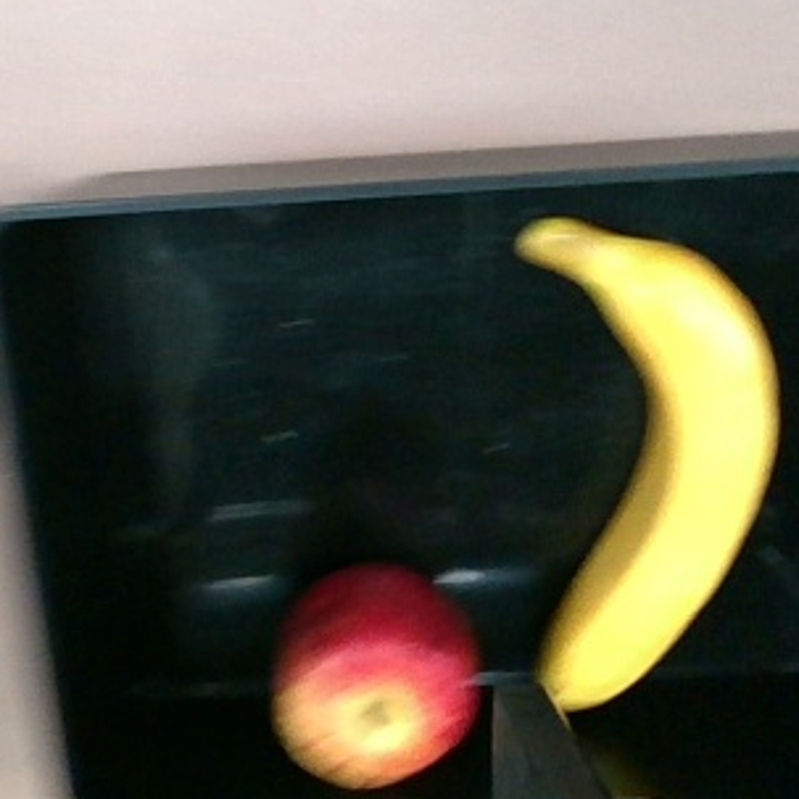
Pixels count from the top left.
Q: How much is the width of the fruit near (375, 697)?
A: 7.2 cm.
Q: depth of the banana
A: 32.2 cm.
